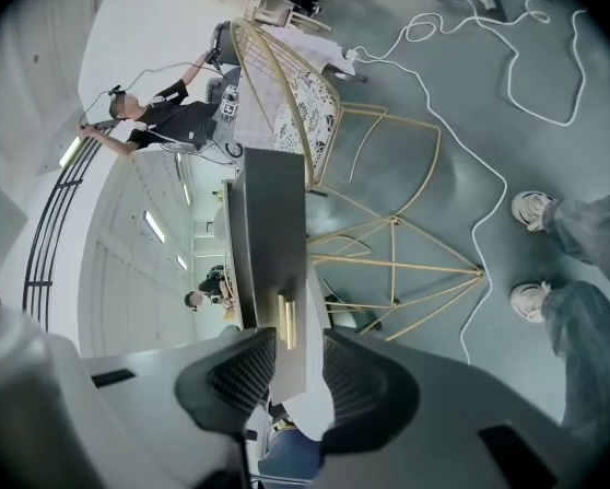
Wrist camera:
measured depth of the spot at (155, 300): 290.9 cm
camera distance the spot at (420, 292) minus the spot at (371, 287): -27.7 cm
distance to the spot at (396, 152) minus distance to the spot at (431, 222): 9.8 cm
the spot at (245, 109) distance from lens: 73.1 cm
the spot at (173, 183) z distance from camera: 447.0 cm
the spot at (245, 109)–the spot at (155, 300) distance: 432.3 cm
